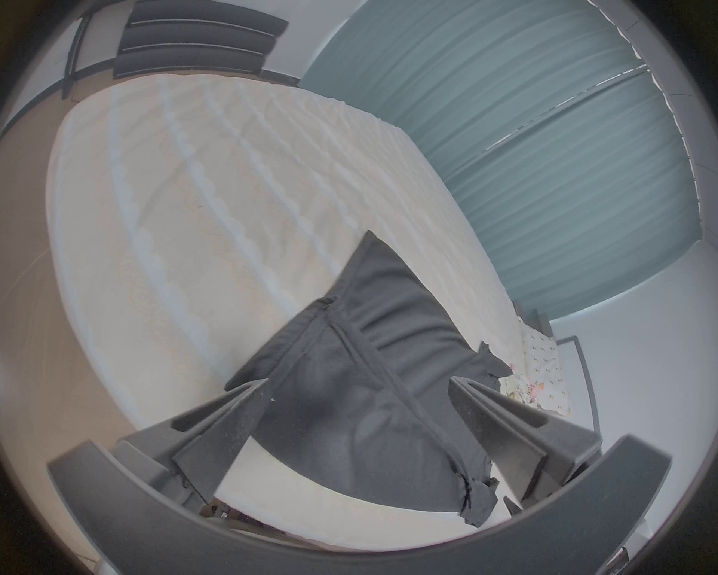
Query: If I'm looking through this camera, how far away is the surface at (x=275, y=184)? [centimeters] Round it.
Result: Somewhere near 21 cm.
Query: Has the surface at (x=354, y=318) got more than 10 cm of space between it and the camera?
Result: yes
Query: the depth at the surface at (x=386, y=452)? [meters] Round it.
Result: Roughly 0.17 m from the viewpoint.
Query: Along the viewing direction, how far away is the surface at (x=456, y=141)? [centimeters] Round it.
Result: Somewhere near 112 cm.
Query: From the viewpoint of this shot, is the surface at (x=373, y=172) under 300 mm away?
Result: no
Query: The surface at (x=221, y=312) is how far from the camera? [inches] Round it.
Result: It's roughly 5 in from the lens.
